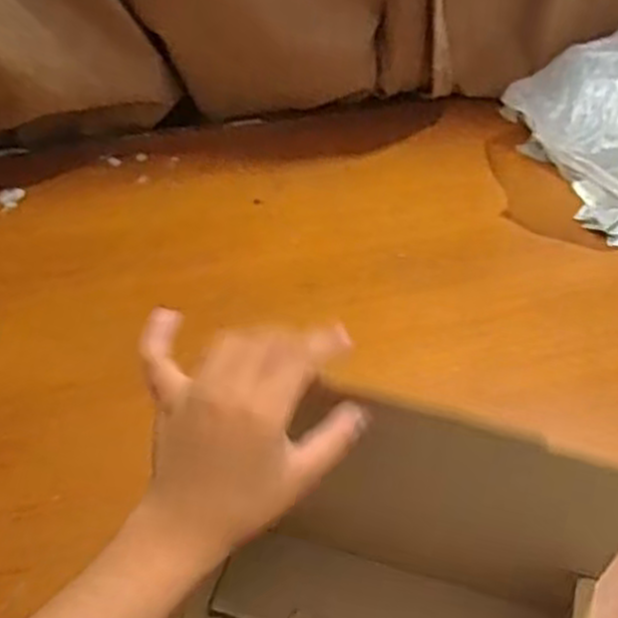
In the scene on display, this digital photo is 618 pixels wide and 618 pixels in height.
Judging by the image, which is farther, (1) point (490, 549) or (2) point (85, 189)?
(2) point (85, 189)

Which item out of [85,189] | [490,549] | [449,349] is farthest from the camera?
[85,189]

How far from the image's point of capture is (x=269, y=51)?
833 mm

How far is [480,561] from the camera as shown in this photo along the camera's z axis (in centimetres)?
64.3

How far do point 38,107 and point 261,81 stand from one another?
218mm

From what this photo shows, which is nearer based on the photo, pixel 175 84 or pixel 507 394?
pixel 507 394

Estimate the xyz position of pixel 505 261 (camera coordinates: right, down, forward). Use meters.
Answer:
(0.197, -0.045, 0.780)

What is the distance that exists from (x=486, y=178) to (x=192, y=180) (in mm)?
308

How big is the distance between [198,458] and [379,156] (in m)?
0.560

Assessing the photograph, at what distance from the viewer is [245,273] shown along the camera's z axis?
798 mm

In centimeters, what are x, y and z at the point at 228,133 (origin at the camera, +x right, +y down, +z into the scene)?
(-8.3, -18.4, 91.2)

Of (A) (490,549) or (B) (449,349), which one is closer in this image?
(A) (490,549)

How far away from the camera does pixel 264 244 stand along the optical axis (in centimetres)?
81.6

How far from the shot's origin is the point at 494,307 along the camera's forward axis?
0.750 meters

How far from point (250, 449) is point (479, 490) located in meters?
0.324

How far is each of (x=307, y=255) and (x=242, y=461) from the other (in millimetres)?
441

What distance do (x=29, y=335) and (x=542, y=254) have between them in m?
0.493

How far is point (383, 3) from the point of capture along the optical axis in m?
0.791

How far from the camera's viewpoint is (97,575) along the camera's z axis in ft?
1.226

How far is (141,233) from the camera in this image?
0.819 m

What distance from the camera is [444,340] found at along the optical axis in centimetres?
73.7

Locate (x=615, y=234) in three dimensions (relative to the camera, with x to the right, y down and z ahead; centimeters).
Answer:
(31.0, -7.3, 78.6)

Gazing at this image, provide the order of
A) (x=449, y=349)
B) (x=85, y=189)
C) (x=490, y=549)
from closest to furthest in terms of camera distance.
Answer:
1. (x=490, y=549)
2. (x=449, y=349)
3. (x=85, y=189)
